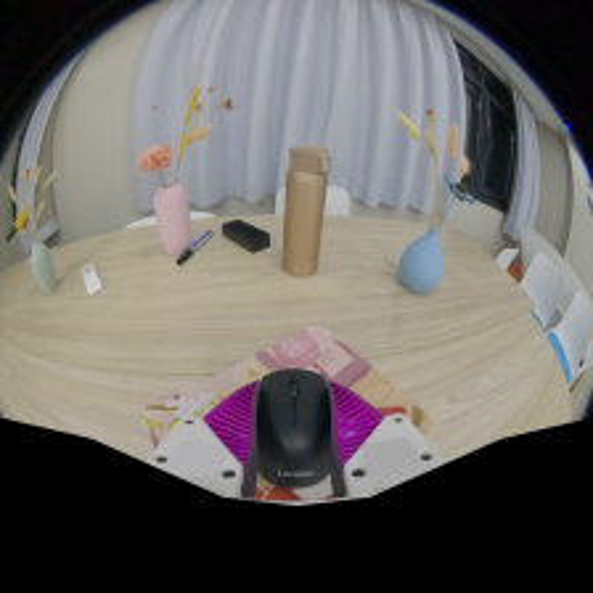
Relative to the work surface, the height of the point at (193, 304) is 0 mm.
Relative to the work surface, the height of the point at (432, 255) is 85 mm.
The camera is 229 mm above the work surface.
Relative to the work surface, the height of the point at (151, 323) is 0 mm.
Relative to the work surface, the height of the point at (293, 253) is 43 mm.
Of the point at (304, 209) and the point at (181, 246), the point at (304, 209) is higher.
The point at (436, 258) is 83 mm above the work surface.
